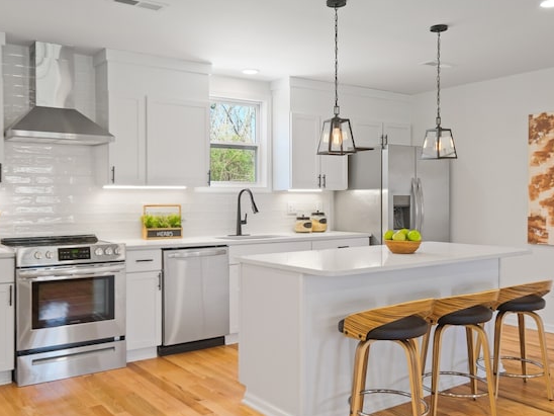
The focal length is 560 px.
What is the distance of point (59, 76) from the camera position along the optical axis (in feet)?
15.0

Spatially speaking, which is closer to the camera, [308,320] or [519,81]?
[308,320]

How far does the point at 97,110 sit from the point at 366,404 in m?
3.28

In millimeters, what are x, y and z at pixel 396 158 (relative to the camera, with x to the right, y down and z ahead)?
(1244, -515, 5891)

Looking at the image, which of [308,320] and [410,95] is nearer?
[308,320]

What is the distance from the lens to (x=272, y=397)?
3.31m

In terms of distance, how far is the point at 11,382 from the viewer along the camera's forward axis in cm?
401

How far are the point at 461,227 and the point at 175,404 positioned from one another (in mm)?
4019

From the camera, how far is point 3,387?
3913 mm

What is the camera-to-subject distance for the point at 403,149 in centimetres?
597

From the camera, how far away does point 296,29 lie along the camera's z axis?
4218 mm

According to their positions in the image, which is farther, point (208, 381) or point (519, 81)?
point (519, 81)

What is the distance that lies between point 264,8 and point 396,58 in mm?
1775

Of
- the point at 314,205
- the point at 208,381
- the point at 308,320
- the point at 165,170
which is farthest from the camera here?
the point at 314,205

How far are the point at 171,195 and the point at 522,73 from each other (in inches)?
147

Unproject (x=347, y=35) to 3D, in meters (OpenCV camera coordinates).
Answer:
(0.54, -1.33, 4.38)

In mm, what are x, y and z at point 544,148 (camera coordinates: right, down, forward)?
(2617, -584, 5583)

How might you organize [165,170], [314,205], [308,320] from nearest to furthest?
[308,320] → [165,170] → [314,205]

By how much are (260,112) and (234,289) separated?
2.04 meters

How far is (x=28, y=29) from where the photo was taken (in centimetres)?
417

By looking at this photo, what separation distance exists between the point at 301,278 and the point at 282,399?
0.74 meters

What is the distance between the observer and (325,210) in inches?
256

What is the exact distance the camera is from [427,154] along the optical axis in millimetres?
4005
